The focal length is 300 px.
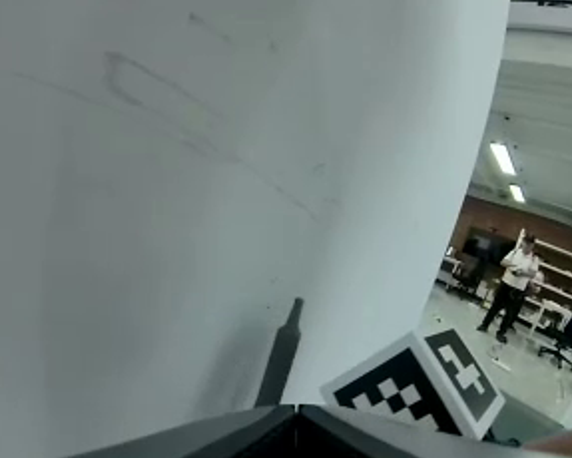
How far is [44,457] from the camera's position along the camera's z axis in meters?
0.147

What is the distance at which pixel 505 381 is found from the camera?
2.364m

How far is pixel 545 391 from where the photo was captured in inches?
89.93

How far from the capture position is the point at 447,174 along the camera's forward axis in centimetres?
42.2

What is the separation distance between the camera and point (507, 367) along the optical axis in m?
2.726

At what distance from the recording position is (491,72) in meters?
0.452

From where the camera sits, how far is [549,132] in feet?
9.196

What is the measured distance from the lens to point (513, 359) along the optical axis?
9.924ft
